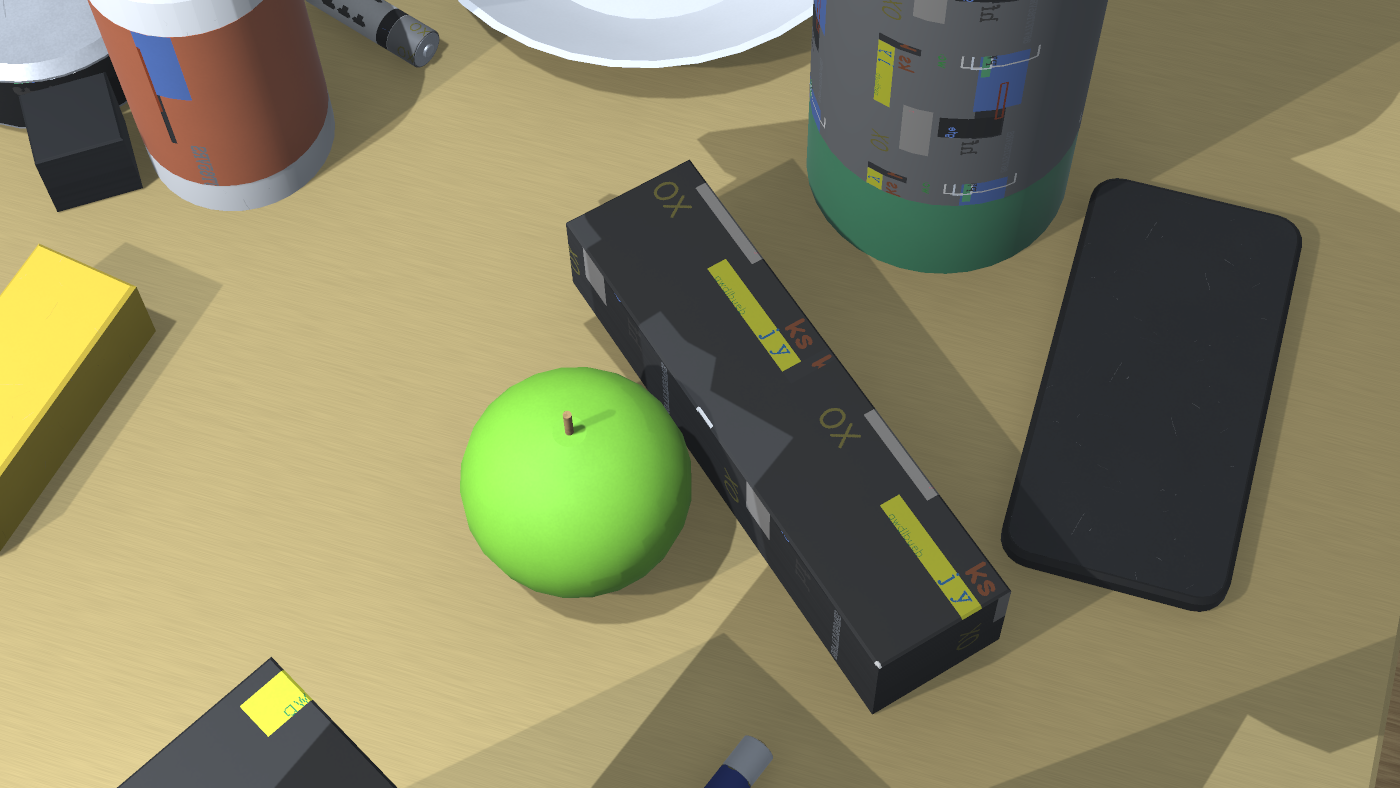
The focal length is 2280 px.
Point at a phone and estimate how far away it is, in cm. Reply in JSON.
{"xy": [1154, 396], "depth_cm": 71.3}
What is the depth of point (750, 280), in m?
0.702
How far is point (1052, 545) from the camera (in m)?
0.688
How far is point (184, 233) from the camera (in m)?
0.758
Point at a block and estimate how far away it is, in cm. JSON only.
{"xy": [80, 142], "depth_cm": 74.0}
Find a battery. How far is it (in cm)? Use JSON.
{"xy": [385, 27], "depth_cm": 78.2}
